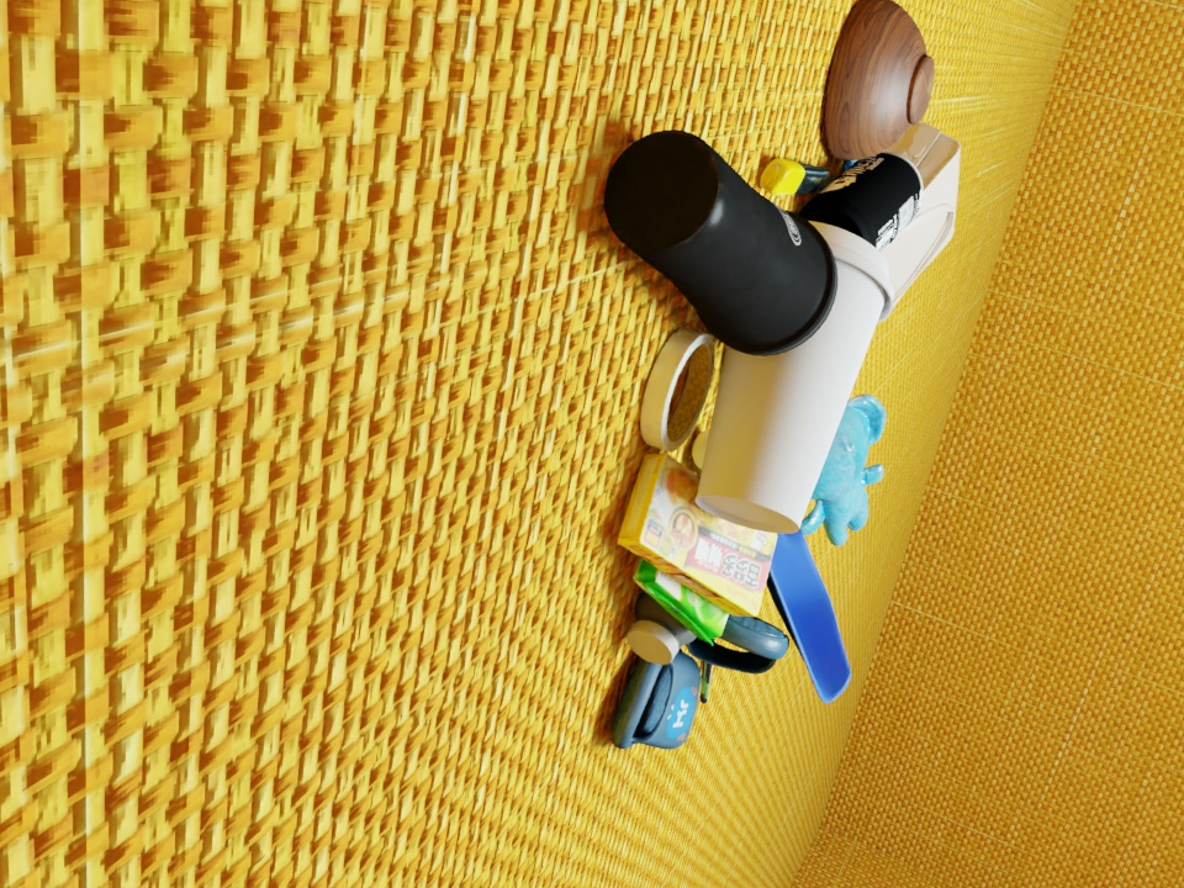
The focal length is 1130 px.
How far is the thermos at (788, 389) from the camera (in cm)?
87.7
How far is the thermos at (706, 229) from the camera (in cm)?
73.2
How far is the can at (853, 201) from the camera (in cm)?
106.6
